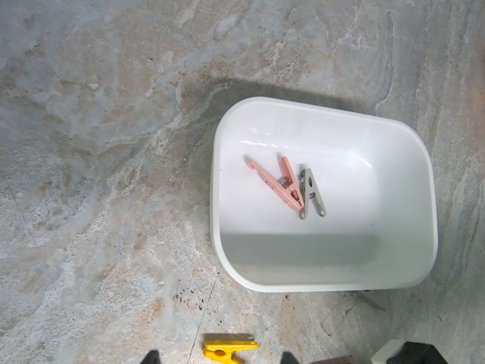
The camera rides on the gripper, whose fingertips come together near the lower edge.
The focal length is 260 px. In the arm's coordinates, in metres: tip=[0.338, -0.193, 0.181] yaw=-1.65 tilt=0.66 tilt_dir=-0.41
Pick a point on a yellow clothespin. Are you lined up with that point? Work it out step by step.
Yellow clothespin: at (218, 350)
Where the gripper would land, going straight down: (178, 294)
Error right in the image ≈ 0.042 m
Error up in the image ≈ -0.054 m
Image right, in the arm's axes = (cos(yaw), sin(yaw)) = (cos(-1.65), sin(-1.65)) = (-0.079, -0.997)
Image up, in the arm's axes = (-sin(yaw), cos(yaw)) = (0.997, -0.079)
Move = error right * image right + error up * image up = 0.042 * (-0.079, -0.997) + (-0.054) * (0.997, -0.079) = (-0.057, -0.038) m
New position = tip + move = (0.338, -0.193) + (-0.057, -0.038) = (0.281, -0.231) m
Distance to move = sqrt((-0.057)^2 + (-0.038)^2) = 0.069 m
Lined up (within 0.02 m)? 0.069 >= 0.02, so no
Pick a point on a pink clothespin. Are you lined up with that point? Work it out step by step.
Pink clothespin: at (289, 192)
Where the gripper would land, going straight down: (178, 294)
Error right in the image ≈ 0.121 m
Error up in the image ≈ 0.103 m
Image right, in the arm's axes = (cos(yaw), sin(yaw)) = (cos(-1.65), sin(-1.65)) = (-0.079, -0.997)
Image up, in the arm's axes = (-sin(yaw), cos(yaw)) = (0.997, -0.079)
Move = error right * image right + error up * image up = 0.121 * (-0.079, -0.997) + 0.103 * (0.997, -0.079) = (0.093, -0.129) m
New position = tip + move = (0.338, -0.193) + (0.093, -0.129) = (0.431, -0.322) m
Distance to move = sqrt(0.093^2 + (-0.129)^2) = 0.159 m
Lined up (within 0.02 m)? 0.159 >= 0.02, so no
